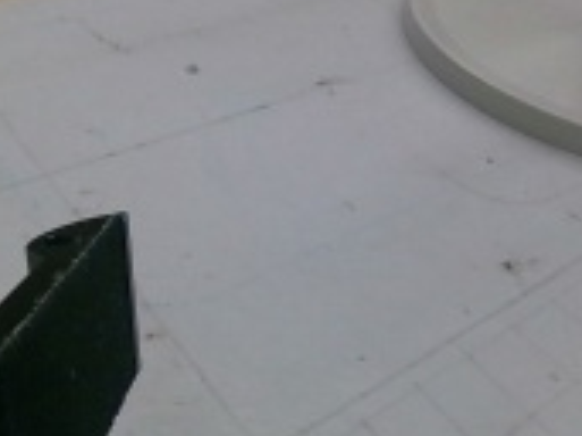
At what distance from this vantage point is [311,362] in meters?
0.201

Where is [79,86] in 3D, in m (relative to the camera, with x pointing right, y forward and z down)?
(-0.082, 0.293, -0.051)

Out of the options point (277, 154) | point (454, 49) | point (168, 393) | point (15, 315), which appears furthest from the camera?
point (454, 49)

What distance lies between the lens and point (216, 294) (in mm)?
217

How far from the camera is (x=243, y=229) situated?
0.786 feet

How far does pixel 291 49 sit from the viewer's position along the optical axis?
0.333m

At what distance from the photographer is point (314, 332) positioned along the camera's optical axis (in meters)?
0.209

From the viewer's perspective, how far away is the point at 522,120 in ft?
0.977

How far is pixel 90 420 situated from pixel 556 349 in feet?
0.533

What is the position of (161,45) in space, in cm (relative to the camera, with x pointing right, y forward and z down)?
(-5.6, 32.4, -7.5)

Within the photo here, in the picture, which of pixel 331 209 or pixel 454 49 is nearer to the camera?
pixel 331 209

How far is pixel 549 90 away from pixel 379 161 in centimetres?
8.8

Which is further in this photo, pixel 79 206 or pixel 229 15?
pixel 229 15

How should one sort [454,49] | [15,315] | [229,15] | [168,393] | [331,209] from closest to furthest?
[15,315] < [168,393] < [331,209] < [454,49] < [229,15]

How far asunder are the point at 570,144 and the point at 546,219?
49mm

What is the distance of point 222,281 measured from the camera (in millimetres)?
221

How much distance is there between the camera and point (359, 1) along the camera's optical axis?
379 mm

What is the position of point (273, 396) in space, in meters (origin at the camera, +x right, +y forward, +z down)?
(-0.004, 0.192, 0.046)

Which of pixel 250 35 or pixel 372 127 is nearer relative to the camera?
pixel 372 127

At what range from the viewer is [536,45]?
33.6cm

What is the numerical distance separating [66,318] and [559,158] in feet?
0.809

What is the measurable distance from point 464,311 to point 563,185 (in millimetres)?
85

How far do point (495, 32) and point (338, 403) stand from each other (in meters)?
0.218
